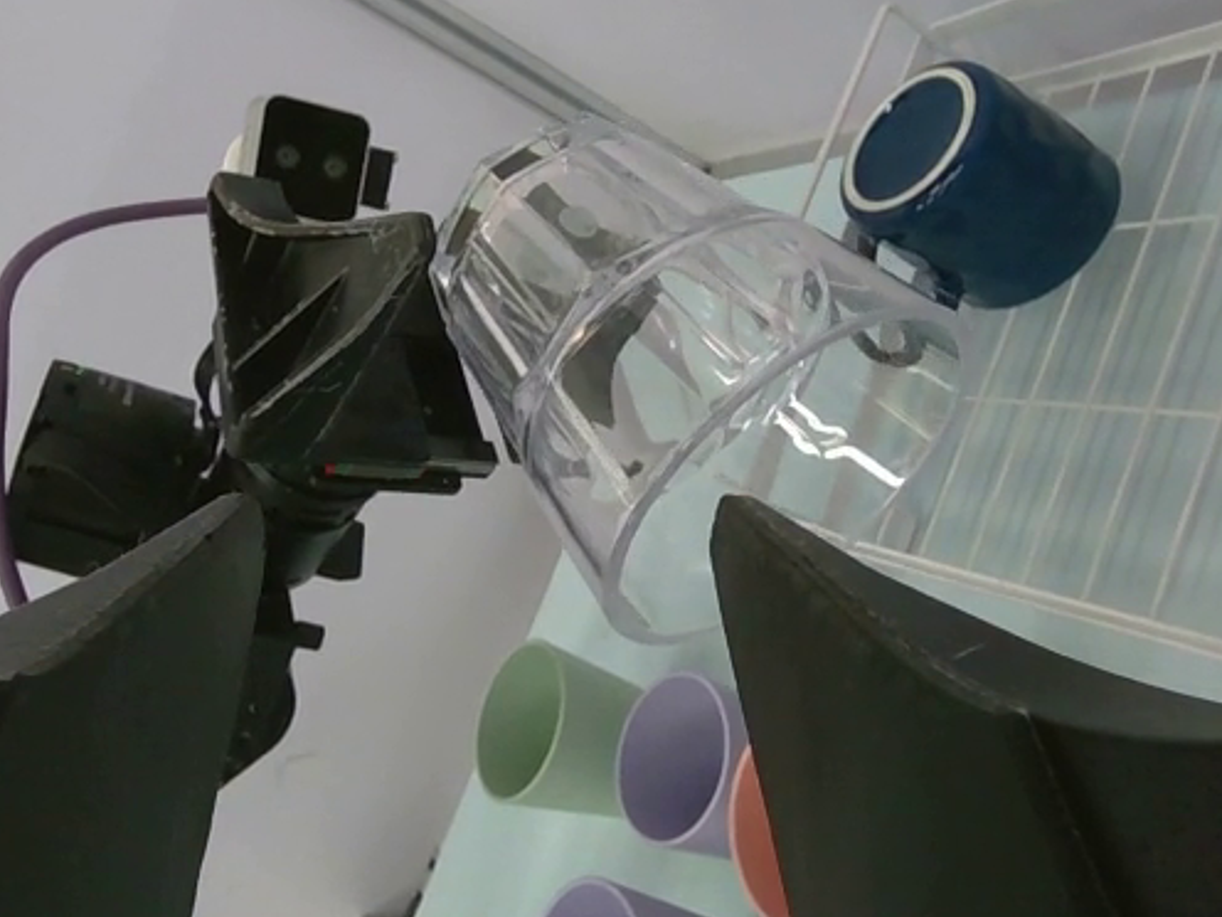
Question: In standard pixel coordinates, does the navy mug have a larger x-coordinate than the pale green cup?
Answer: Yes

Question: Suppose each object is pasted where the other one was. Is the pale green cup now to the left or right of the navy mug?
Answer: Right

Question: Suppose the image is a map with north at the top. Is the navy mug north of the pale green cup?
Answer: Yes

